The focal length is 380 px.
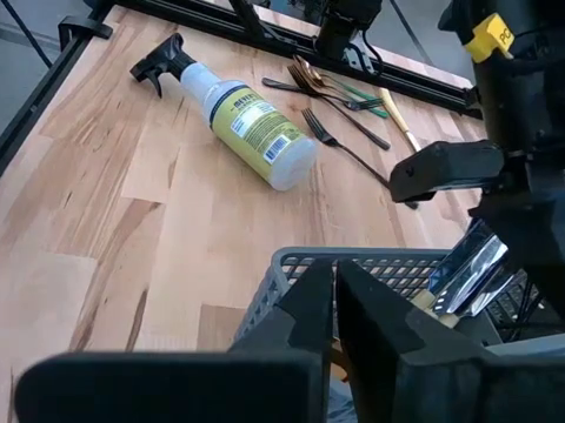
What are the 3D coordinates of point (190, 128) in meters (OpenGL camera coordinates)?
(-0.110, 0.099, -0.462)

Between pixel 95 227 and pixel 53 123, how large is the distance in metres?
0.140

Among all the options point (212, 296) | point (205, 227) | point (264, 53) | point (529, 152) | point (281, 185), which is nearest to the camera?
point (529, 152)

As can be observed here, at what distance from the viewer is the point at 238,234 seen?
382 mm

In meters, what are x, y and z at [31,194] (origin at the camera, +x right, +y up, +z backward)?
(-0.217, 0.015, -0.339)

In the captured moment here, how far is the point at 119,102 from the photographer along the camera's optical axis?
45.2cm

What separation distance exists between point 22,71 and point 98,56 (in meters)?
1.326

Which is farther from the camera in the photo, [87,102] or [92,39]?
[92,39]

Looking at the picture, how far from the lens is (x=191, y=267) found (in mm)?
342

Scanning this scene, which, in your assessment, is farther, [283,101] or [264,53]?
[264,53]

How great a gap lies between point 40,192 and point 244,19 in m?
0.433

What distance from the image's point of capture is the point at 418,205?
511 mm

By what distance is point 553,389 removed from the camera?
3.3 cm

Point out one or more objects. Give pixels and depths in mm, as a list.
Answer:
- yellow-green label (248, 118): 412 mm

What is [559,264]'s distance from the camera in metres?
0.193

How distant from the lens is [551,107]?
7.40 inches

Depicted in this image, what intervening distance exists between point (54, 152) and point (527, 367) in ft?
1.393

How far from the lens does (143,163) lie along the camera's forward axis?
1.321 ft
